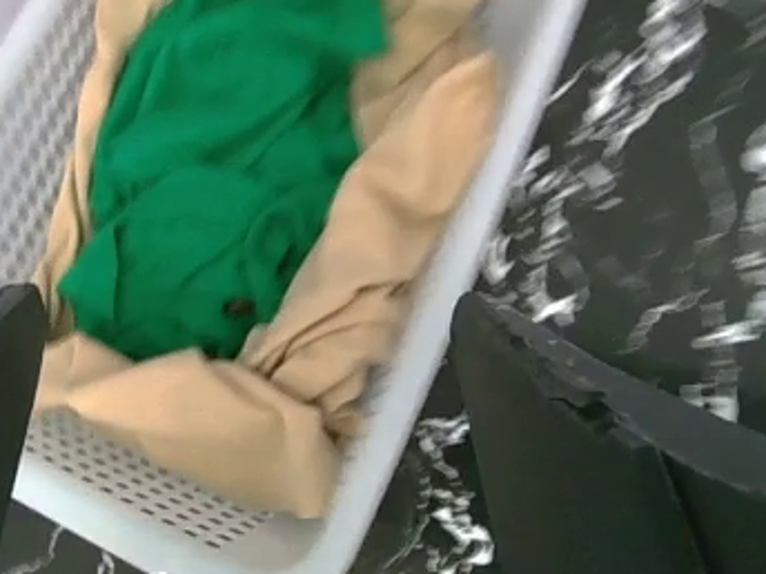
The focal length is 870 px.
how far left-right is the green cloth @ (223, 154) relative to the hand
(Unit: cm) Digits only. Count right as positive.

-1.8

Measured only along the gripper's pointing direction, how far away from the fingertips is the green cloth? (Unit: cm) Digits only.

23.4

